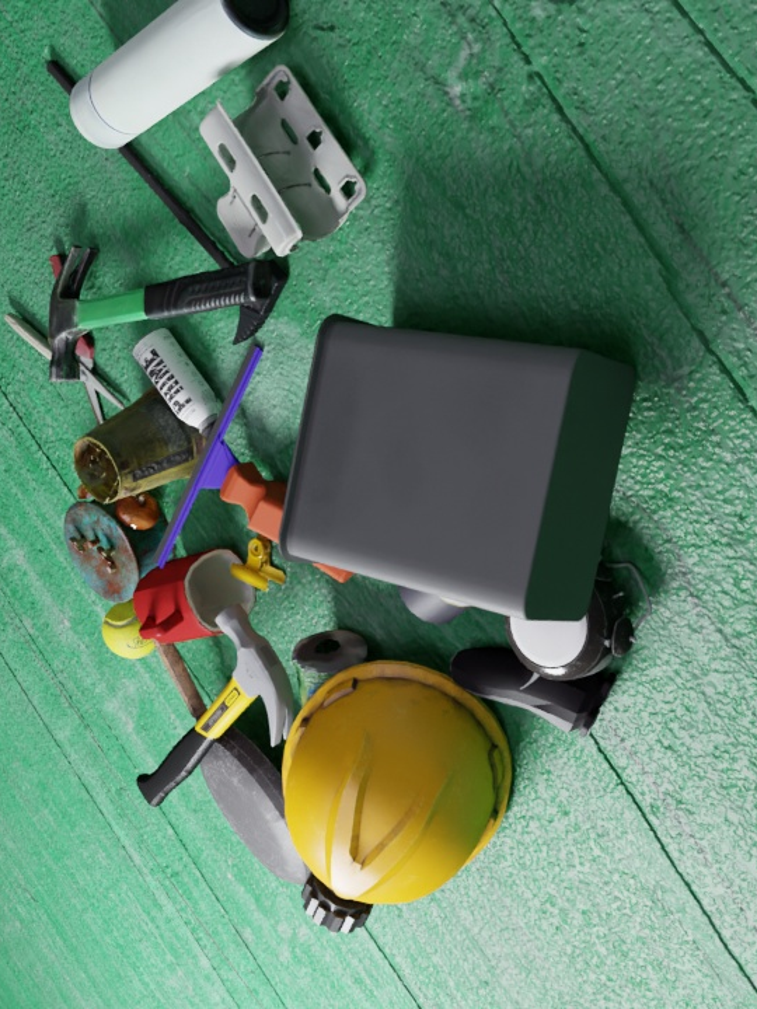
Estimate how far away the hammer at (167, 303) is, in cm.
116.2
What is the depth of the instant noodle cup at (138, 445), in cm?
124.8
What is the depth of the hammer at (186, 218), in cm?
115.4
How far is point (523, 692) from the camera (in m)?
1.016
